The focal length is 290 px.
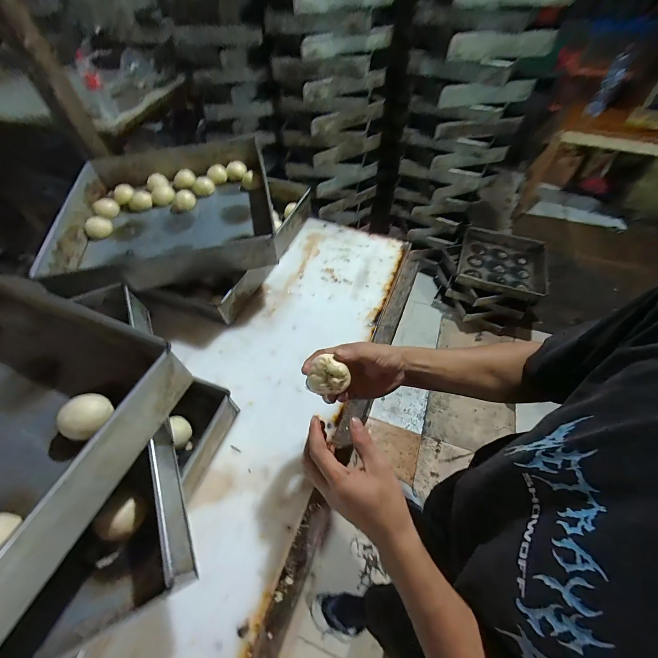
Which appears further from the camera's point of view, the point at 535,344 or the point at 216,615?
the point at 535,344

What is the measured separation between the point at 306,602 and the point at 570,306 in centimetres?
202.5

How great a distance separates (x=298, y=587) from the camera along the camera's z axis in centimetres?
36.0

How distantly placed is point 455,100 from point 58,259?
1.538m

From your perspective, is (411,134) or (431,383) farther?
(411,134)

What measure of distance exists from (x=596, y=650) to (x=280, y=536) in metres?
0.322

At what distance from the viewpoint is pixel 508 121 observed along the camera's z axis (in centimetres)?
137.1

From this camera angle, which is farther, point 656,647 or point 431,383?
point 431,383

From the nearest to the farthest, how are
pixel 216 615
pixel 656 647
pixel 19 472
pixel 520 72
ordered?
pixel 656 647
pixel 19 472
pixel 216 615
pixel 520 72

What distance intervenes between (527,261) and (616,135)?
1162mm

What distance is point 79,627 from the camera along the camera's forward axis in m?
0.287

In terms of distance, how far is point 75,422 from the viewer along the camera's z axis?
30.0 cm

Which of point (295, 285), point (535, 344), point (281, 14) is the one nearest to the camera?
point (535, 344)

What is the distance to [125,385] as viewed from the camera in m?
0.351

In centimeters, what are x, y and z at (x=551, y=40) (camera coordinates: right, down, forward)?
(87.9, -114.2, 115.1)

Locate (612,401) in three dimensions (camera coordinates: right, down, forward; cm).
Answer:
(22.4, 5.7, 23.0)

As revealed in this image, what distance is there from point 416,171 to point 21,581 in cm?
177.7

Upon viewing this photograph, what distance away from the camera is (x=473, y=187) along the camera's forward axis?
1612 millimetres

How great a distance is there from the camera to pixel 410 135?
1.417m

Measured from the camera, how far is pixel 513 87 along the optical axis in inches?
49.87

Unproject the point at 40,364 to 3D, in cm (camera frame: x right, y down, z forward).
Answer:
(-37.3, 4.6, 37.7)

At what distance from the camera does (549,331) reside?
1.779 m

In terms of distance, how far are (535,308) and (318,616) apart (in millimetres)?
1802
